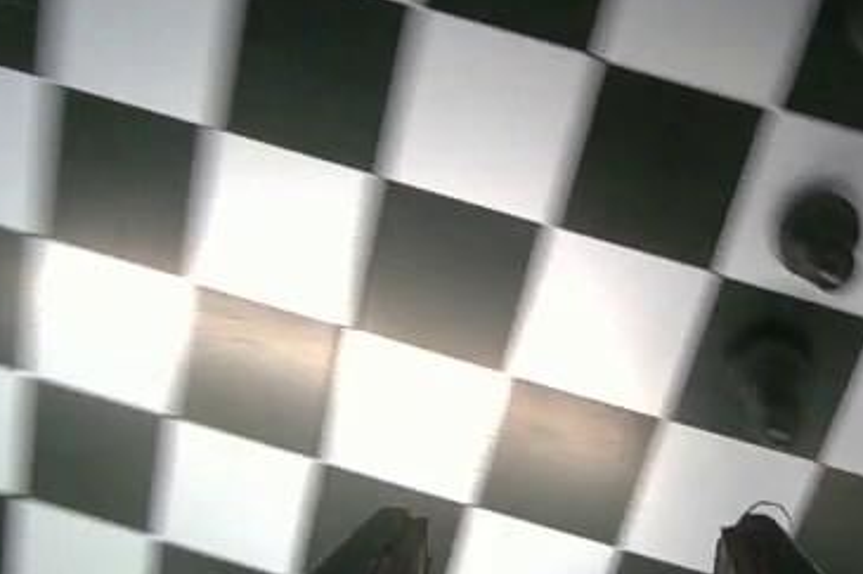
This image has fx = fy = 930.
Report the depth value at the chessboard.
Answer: 7 inches
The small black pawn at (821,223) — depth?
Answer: 6 inches
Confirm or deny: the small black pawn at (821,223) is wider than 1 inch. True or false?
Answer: False
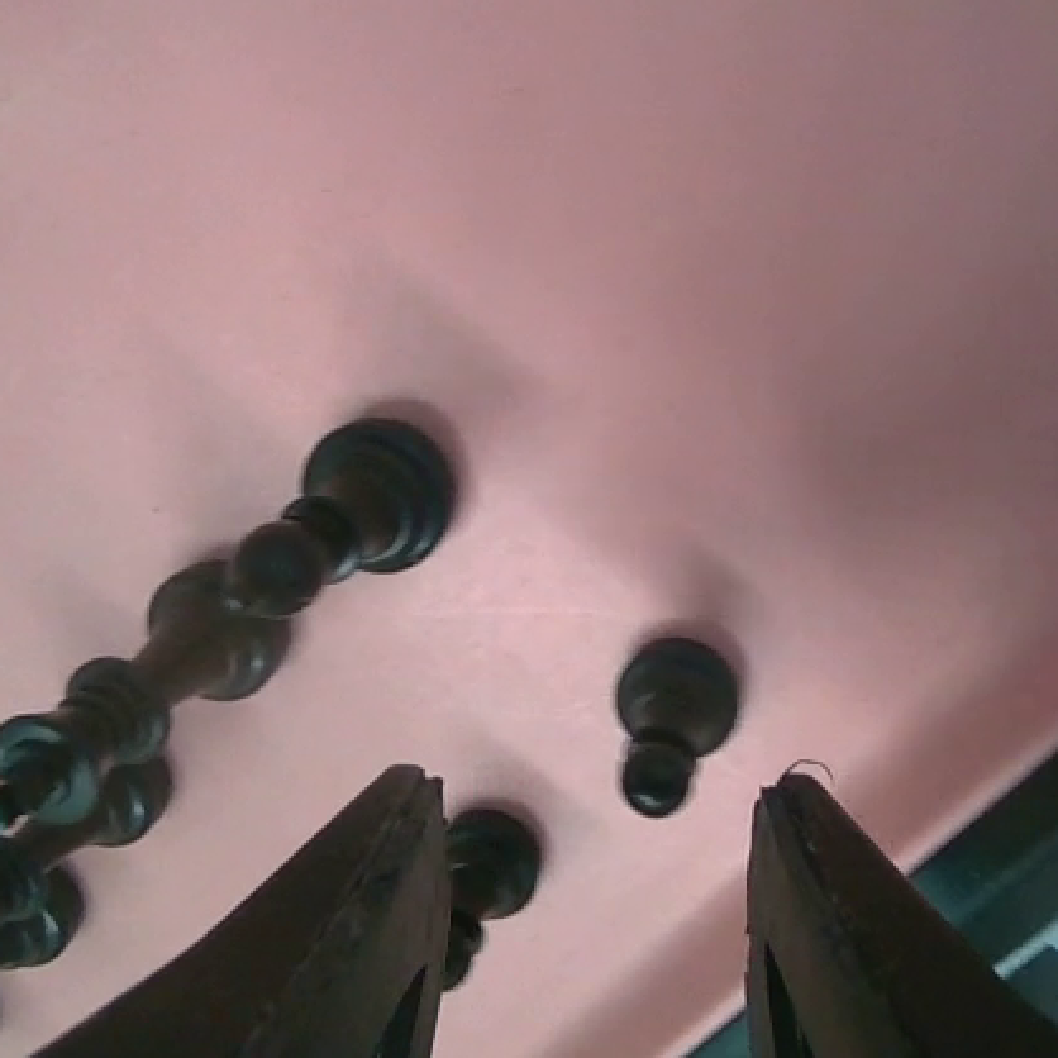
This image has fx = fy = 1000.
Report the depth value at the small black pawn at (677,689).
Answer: 5 inches
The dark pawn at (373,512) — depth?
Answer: 4 inches
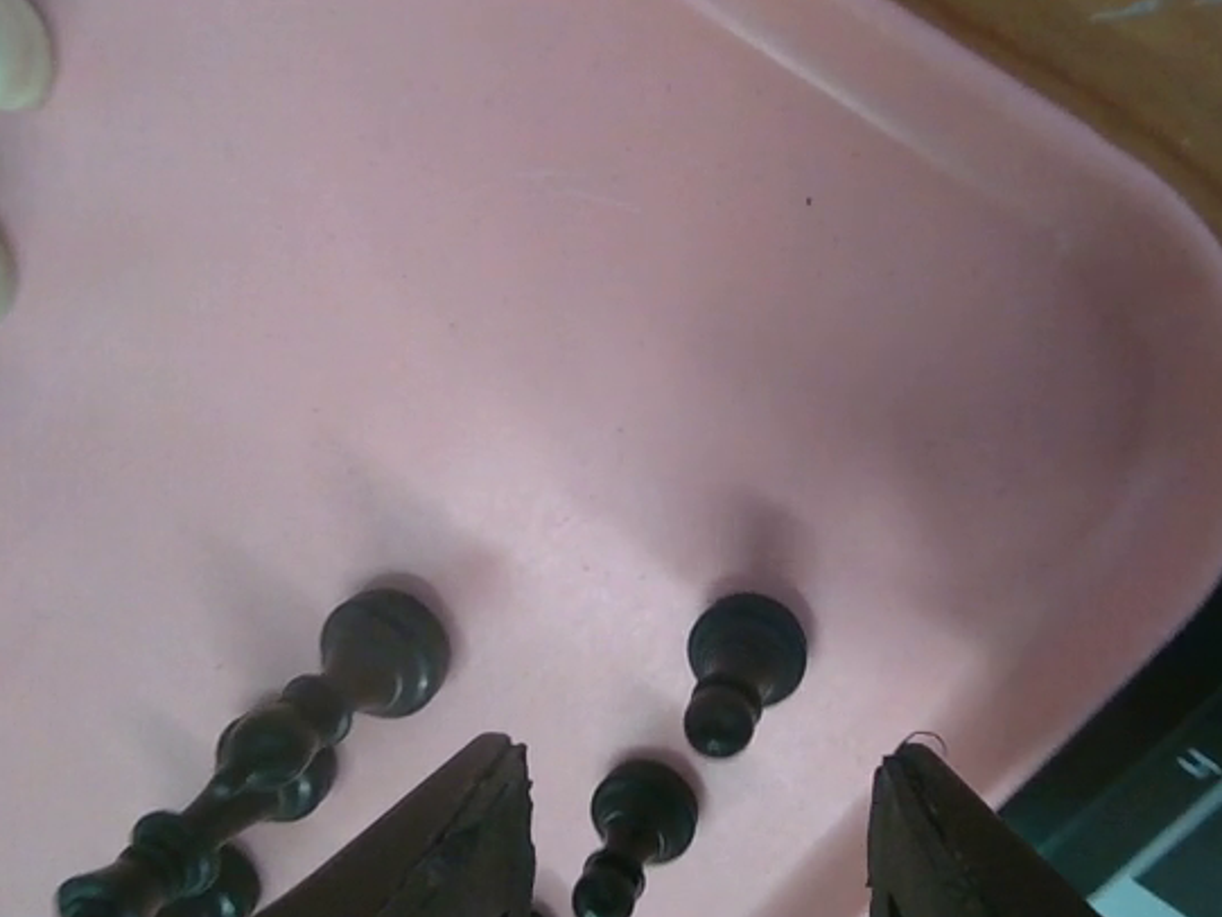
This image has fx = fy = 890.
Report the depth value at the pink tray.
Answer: 4 inches
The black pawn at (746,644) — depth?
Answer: 4 inches
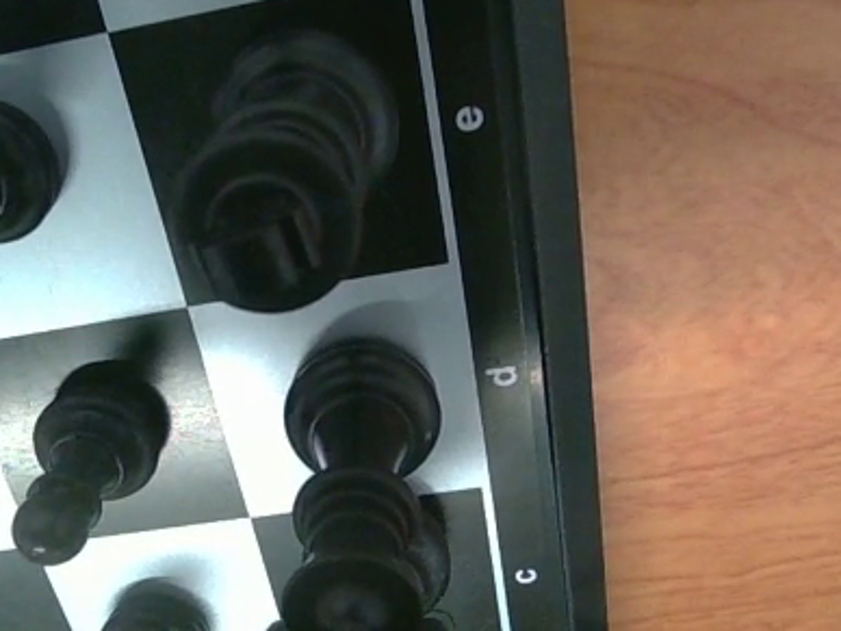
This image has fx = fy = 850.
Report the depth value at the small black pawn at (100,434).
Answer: 4 inches
